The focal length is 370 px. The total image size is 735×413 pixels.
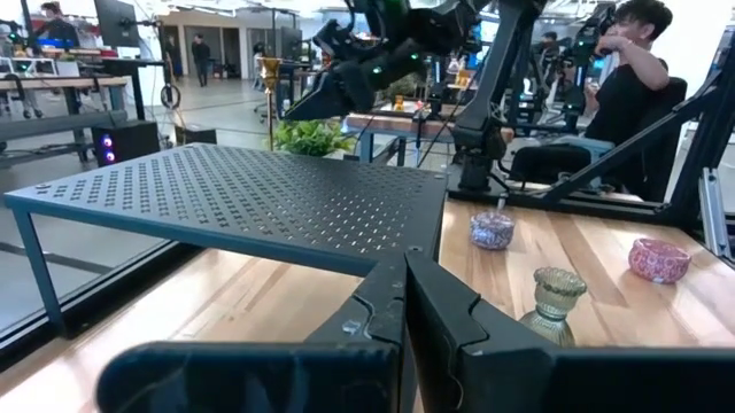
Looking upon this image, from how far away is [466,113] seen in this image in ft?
2.294

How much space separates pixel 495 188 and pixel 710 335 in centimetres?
41.2

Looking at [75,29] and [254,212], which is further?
[75,29]

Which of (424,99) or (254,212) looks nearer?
(254,212)

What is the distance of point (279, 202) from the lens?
29.8cm

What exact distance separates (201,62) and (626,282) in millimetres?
4724

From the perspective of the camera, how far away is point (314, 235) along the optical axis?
0.246 metres

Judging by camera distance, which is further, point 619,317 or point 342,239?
point 619,317

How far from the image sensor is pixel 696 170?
2.083ft

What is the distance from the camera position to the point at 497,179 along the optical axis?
744 mm

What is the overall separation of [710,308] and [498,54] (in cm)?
49.2

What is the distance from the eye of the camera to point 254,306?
38.9 cm

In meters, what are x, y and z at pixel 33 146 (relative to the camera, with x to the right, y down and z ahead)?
(-2.762, -0.532, 3.023)

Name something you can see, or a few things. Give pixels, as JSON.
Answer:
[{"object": "person", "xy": [626, 80]}]

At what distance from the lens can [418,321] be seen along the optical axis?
0.083m

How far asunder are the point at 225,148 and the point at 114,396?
0.447 metres

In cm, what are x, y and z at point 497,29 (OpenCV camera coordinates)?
(23.1, -32.9, 66.8)

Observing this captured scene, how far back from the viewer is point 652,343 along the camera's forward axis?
0.374 meters
